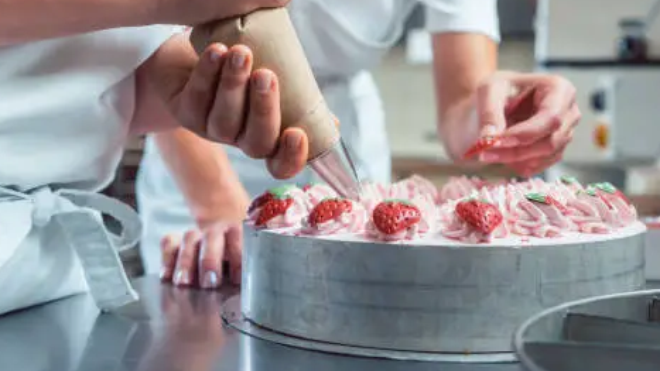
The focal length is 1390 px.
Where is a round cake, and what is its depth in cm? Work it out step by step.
Position in the image: (434, 261)
Edges: (245, 275), (640, 244)
Apparent size = sqrt((640 - 245)**2 + (275 - 244)**2) = 396 px
Real size ~ 26.0 cm
Depth = focal length * real size / apparent size = 1390 * 26.0 / 396 = 91.3 cm
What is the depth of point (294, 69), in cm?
89.4
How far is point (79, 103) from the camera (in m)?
0.976
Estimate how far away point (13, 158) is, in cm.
94.8
